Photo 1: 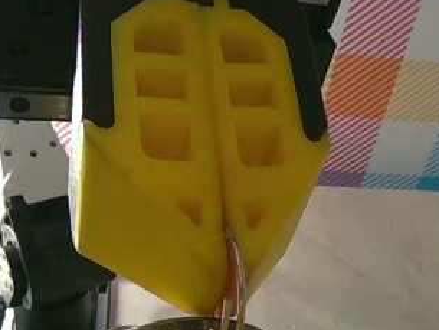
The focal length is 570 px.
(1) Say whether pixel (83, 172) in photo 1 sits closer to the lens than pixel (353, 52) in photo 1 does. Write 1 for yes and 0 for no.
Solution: 1
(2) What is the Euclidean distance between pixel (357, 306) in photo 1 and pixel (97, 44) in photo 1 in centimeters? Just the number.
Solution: 51.4
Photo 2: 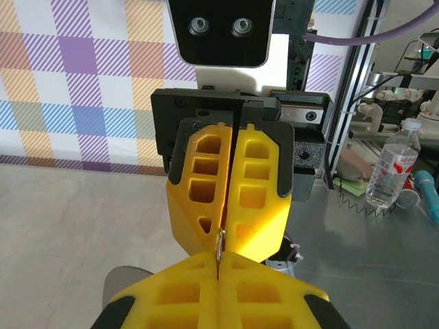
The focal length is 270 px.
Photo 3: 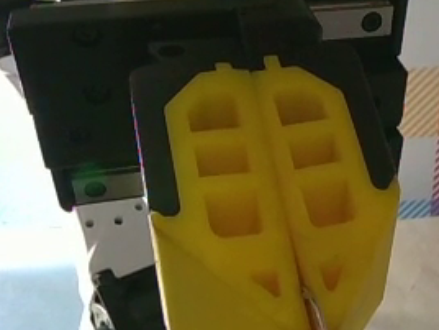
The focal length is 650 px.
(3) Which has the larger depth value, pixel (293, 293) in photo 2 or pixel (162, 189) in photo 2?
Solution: pixel (162, 189) in photo 2
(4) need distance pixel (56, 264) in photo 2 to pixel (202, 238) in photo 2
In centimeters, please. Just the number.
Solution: 49.4
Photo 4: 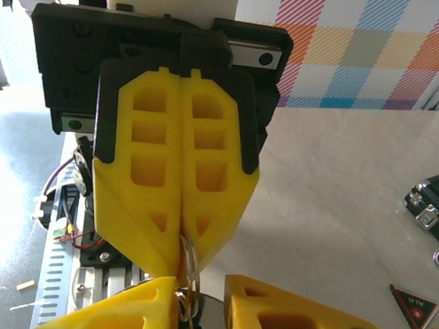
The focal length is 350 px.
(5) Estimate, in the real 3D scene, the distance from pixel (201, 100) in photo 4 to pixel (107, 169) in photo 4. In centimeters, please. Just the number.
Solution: 3.9
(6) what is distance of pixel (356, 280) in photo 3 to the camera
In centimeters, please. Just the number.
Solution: 11.6
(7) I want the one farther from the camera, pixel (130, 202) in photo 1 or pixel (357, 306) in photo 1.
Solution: pixel (357, 306) in photo 1
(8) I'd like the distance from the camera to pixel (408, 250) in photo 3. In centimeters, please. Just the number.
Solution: 66.9
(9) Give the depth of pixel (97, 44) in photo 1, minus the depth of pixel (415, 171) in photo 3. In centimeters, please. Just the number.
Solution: -64.8
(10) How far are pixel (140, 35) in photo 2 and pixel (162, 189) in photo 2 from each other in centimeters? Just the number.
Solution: 38.5
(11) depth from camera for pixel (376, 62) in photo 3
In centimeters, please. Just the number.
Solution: 18.1
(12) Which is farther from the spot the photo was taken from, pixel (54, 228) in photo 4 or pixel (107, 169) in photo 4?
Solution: pixel (54, 228) in photo 4
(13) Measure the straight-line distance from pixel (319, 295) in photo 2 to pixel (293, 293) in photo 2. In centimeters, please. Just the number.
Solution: 0.6
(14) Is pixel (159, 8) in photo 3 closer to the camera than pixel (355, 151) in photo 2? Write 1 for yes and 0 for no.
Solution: 1
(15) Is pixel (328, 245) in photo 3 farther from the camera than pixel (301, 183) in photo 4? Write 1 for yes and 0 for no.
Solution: 0
